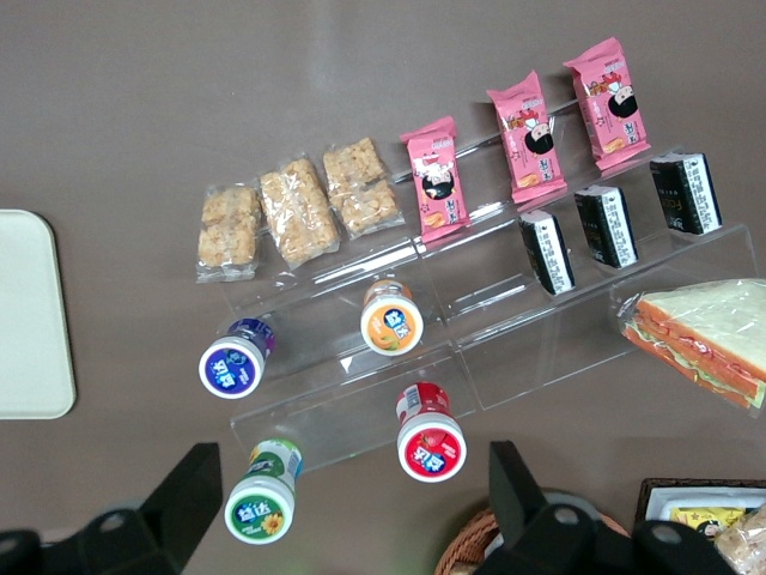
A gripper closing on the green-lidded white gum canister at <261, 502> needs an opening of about 2 inches.
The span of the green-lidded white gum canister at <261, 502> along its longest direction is 4 inches.
